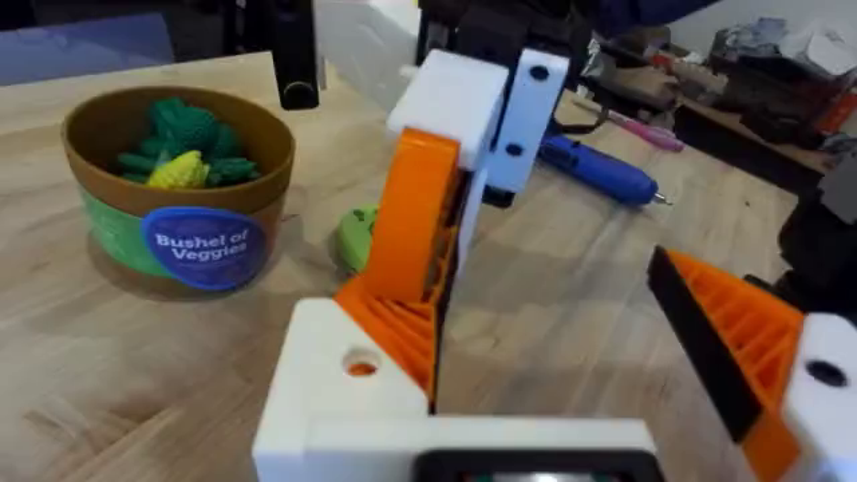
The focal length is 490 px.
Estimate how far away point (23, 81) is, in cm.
119.0
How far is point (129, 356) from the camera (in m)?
0.291
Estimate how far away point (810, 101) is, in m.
1.752
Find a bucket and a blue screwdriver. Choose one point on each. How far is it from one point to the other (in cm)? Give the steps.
Bucket: pixel (176, 201), depth ≈ 27.1 cm
Blue screwdriver: pixel (603, 172), depth ≈ 60.6 cm
Offset in the image plane ≈ 36.6 cm
Depth offset = 60.6 − 27.1 = 33.5 cm
Distance = √(offset in the image plane² + depth offset²) = √(36.6² + 33.5²) = 49.6 cm
